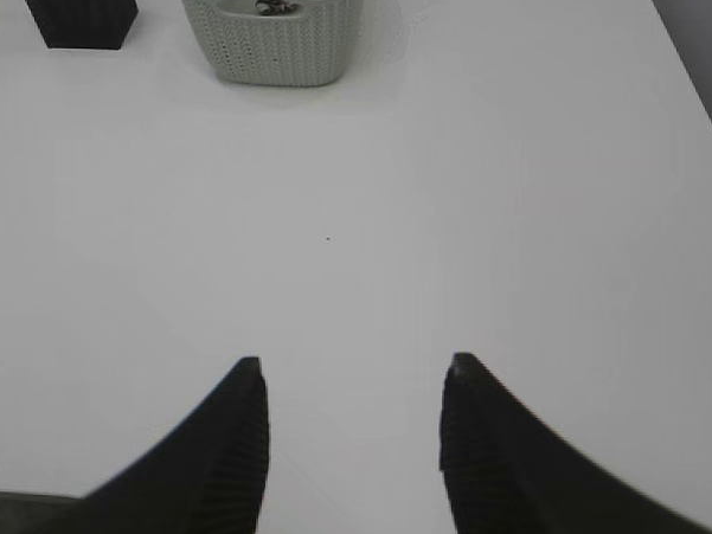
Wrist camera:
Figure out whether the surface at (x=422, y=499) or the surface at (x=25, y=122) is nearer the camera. The surface at (x=422, y=499).
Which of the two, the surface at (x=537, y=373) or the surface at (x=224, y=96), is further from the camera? The surface at (x=224, y=96).
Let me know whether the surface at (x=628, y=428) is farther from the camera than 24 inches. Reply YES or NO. NO.
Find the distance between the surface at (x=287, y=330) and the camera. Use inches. ~15.0 inches.
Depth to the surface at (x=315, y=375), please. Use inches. ~14.3 inches.
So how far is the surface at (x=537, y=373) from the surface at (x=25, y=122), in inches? ~17.9 inches.
